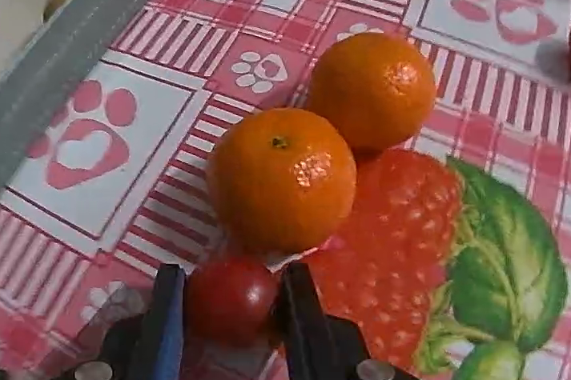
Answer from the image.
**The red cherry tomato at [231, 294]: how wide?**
0.021 m

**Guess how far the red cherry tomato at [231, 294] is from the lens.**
0.111 m

